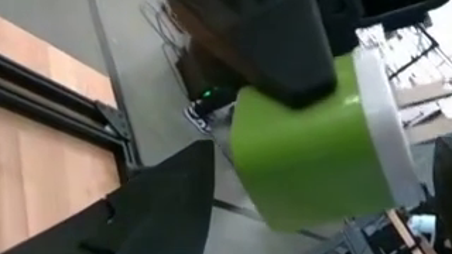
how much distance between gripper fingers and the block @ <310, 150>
11 mm

